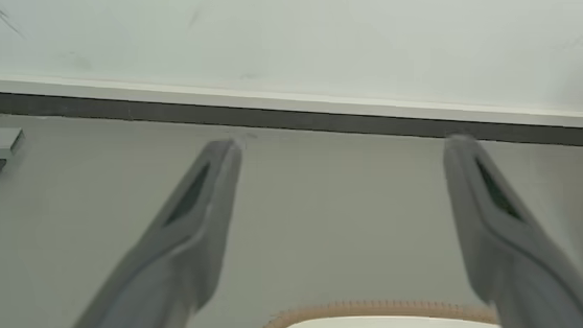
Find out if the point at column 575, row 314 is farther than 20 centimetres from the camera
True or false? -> false
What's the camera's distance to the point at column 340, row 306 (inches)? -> 19
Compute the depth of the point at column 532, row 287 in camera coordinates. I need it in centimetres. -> 7
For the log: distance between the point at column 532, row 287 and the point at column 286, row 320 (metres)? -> 0.40
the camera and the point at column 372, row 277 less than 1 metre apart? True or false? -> true
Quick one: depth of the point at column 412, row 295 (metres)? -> 0.65
